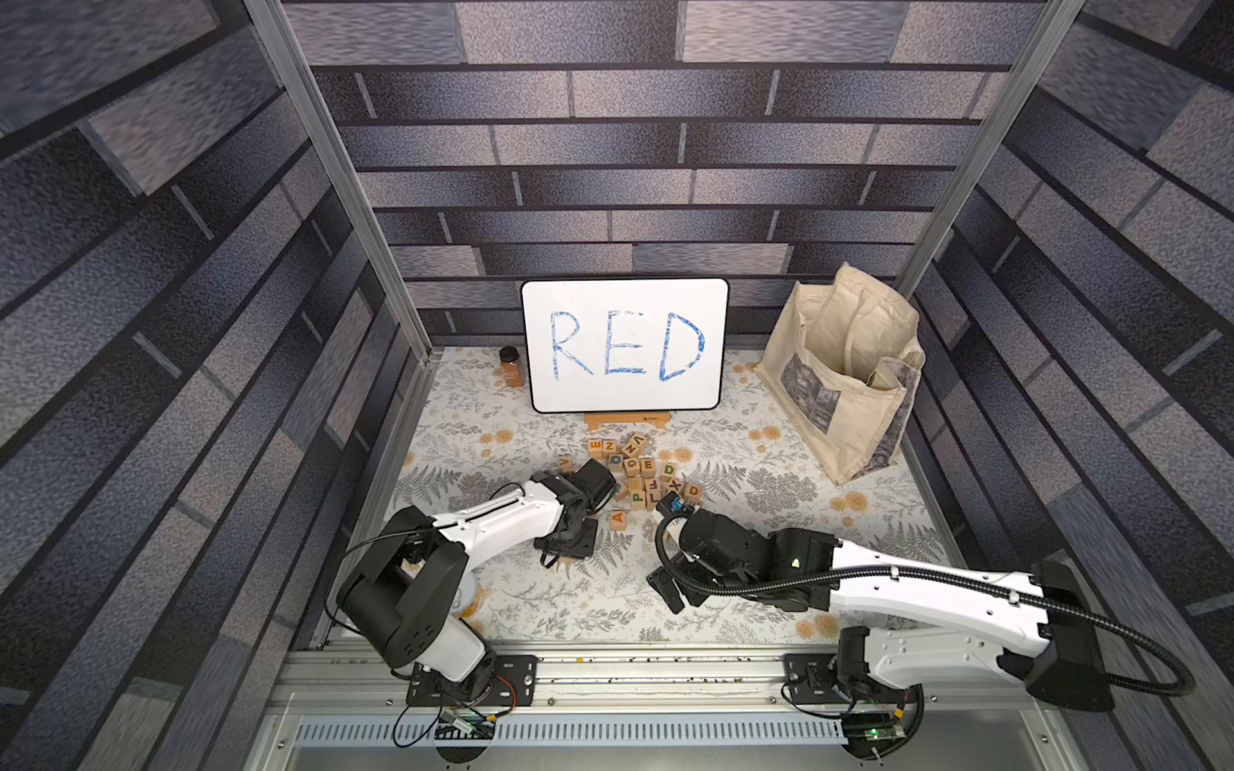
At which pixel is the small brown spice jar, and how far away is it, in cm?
(511, 367), 110.3 cm
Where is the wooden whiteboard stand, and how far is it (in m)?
(593, 419), 1.043 m
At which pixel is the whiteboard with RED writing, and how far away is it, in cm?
(593, 345), 97.9 cm
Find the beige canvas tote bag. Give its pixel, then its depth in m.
(842, 357), 1.055 m
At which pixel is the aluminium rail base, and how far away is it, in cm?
(981, 710), 76.4 cm
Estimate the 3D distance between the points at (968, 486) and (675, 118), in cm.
89.8
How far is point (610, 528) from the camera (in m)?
0.918
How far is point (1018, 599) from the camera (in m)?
0.432
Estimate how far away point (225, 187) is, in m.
0.642
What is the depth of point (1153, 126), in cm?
58.9
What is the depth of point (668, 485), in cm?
95.7
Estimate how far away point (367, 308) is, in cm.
101.1
